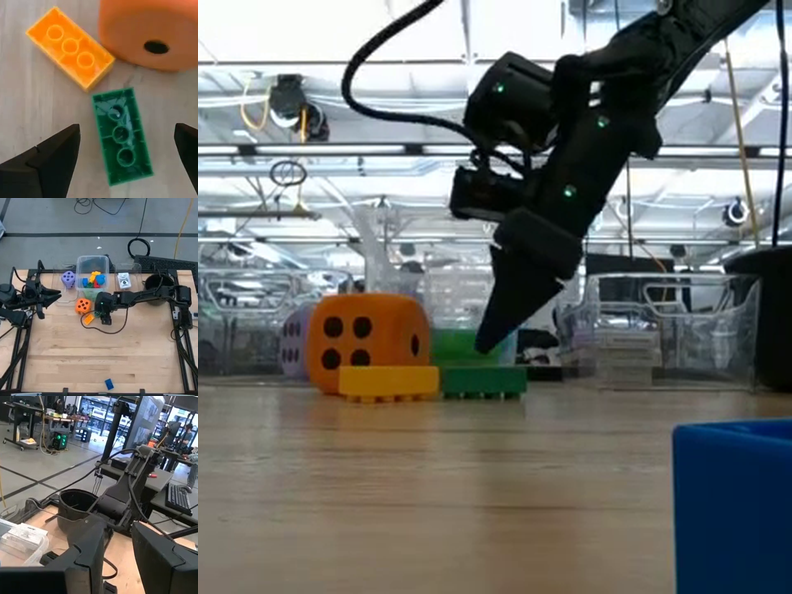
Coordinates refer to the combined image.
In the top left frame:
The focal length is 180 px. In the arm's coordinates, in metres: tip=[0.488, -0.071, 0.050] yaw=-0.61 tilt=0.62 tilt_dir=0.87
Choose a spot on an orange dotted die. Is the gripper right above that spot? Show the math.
Orange dotted die: at (175, 24)
Spot straight below the gripper: (121, 133)
Gap right in the picture ≈ 0.023 m
Gap up in the picture ≈ 0.053 m
Picture right, in the arm's axes = (cos(yaw), sin(yaw)) = (cos(-0.61), sin(-0.61)) = (0.820, -0.573)
Picture up, in the arm's axes = (-sin(yaw), cos(yaw)) = (0.573, 0.820)
Move = gap right × picture right + gap up × picture up = 0.023 × (0.820, -0.573) + 0.053 × (0.573, 0.820) = (0.049, 0.030) m
Target = tip + move = (0.488, -0.071) + (0.049, 0.030) = (0.537, -0.041) m
Distance to move = √(0.049² + 0.030²) = 0.057 m
Lined up (within 0.02 m)? 0.057 ≥ 0.02, so no
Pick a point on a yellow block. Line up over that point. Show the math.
Yellow block: at (70, 46)
Spot straight below the gripper: (121, 133)
Gap right in the picture ≈ -0.039 m
Gap up in the picture ≈ 0.065 m
Picture right, in the arm's axes = (cos(yaw), sin(yaw)) = (cos(-0.61), sin(-0.61)) = (0.820, -0.573)
Picture up, in the arm's axes = (-sin(yaw), cos(yaw)) = (0.573, 0.820)
Move = gap right × picture right + gap up × picture up = -0.039 × (0.820, -0.573) + 0.065 × (0.573, 0.820) = (0.005, 0.076) m
Target = tip + move = (0.488, -0.071) + (0.005, 0.076) = (0.493, 0.005) m
Distance to move = √(0.005² + 0.076²) = 0.076 m
Already lined up (within 0.02 m)? 0.076 ≥ 0.02, so no
